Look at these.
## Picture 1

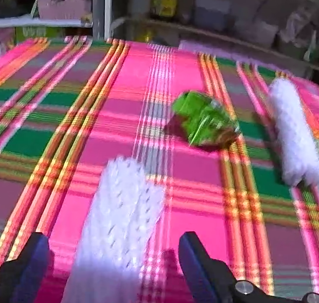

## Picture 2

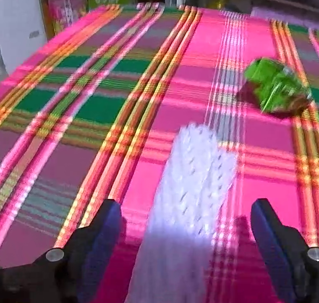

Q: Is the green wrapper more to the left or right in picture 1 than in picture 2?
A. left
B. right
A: A
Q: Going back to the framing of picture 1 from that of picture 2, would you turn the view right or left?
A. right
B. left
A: A
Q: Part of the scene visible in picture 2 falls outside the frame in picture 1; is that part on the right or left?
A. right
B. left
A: B
